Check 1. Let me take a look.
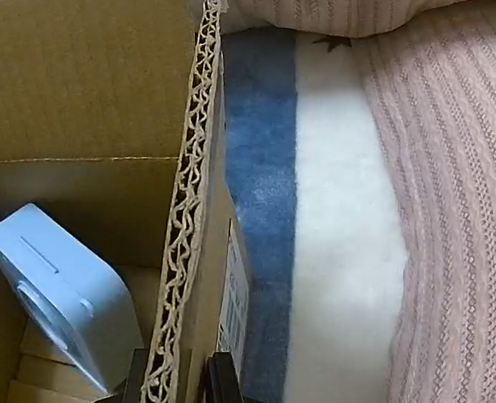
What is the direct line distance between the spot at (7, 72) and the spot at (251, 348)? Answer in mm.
171 millimeters

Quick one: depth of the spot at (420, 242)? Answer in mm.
202 millimeters

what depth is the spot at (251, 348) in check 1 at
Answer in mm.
217 millimeters

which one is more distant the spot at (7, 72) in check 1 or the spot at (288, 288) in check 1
the spot at (288, 288) in check 1

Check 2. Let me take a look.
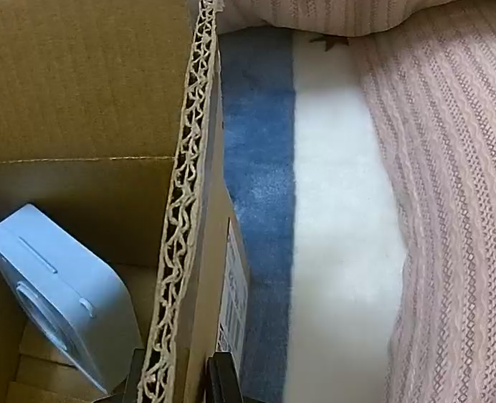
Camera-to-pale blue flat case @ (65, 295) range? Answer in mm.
161 millimeters

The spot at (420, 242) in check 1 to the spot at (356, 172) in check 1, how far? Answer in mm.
73 millimeters

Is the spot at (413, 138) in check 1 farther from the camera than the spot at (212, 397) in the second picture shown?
yes

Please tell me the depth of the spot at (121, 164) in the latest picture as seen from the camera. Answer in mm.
162 millimeters

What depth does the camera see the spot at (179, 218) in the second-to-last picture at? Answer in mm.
72 millimeters

